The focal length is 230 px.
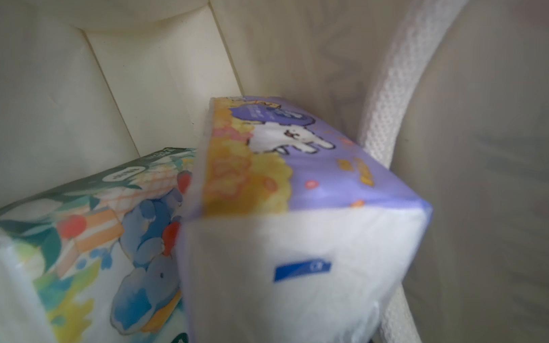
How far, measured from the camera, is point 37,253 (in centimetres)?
7.5

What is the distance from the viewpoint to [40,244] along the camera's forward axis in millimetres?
76

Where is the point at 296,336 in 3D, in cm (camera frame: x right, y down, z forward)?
(0.5, 3.8, 5.8)

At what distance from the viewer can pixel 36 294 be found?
0.073 metres

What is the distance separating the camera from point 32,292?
2.86 inches

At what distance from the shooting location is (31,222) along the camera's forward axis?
8.2cm

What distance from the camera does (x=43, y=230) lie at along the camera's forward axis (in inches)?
3.11

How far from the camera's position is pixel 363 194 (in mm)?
56

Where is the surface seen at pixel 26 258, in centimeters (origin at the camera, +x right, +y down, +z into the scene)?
(-7.5, 2.5, 7.2)

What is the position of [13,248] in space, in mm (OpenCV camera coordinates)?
(-77, 21, 71)

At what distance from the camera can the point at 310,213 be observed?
2.01 inches

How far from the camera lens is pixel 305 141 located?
3.13 inches
